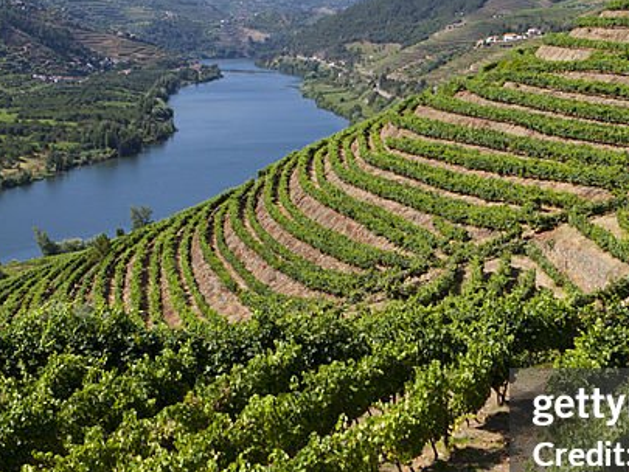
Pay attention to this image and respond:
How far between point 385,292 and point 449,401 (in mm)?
24353

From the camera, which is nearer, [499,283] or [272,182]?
[499,283]

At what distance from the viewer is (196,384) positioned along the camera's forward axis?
101 feet

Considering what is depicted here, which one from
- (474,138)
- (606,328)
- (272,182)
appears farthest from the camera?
(272,182)

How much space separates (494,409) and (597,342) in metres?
3.98

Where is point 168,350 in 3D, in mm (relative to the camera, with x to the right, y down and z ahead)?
(-5562, 4397, 33312)

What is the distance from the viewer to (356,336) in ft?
107

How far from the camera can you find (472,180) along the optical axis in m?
56.3

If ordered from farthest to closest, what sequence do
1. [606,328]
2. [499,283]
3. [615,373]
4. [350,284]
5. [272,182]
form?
[272,182] > [350,284] > [499,283] > [606,328] > [615,373]

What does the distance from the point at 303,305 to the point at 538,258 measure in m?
13.1

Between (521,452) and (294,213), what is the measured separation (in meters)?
43.6

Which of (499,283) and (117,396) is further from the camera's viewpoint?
(499,283)

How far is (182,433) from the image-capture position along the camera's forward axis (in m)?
23.1

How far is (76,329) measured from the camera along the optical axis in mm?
36244

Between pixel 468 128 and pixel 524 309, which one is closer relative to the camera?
pixel 524 309

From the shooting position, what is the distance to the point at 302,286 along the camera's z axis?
54.5 metres

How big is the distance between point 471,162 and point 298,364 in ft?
105

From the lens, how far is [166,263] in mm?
70164

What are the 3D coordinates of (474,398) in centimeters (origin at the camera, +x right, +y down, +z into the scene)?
(460, 465, 2441)

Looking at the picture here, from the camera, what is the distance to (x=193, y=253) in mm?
69197

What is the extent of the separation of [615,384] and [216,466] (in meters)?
11.0

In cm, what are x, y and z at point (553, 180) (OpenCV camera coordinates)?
(1488, -340, 5297)

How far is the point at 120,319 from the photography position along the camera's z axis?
37.5 m
